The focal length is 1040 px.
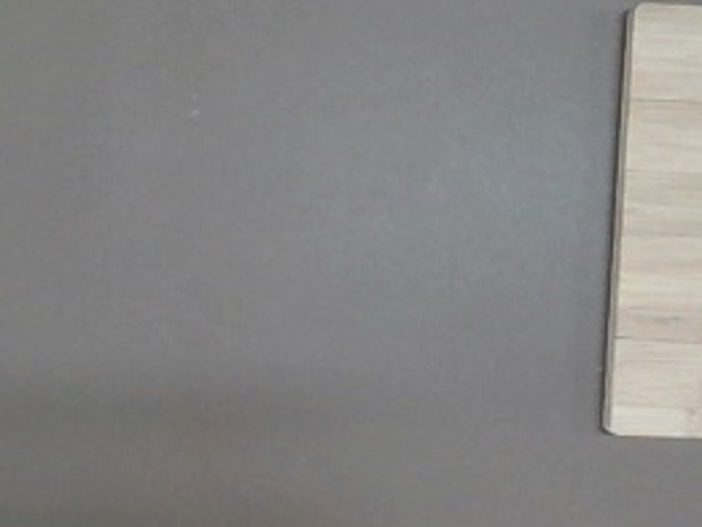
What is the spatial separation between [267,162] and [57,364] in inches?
6.46

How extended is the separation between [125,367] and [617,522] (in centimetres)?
29.8

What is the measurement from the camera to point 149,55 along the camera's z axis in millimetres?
592

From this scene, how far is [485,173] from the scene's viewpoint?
593 mm

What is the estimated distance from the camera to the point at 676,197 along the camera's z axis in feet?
1.91

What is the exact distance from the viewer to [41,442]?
59.0cm

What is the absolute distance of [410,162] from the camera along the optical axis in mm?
593

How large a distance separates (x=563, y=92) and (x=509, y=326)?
0.13 meters

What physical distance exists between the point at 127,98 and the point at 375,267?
165 mm

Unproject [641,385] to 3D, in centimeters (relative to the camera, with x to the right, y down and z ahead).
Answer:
(16.5, 6.9, 58.2)

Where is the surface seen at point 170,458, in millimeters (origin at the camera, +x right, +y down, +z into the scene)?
(-103, 112, 591)

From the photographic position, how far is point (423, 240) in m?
0.59

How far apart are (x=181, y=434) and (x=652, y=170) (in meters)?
0.30

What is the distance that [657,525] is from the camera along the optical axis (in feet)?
1.94

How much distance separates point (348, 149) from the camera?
1.945ft

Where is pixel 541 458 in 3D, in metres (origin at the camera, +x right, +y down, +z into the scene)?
(0.111, 0.113, 0.592)

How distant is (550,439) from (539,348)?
0.176 ft

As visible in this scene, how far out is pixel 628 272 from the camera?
583mm
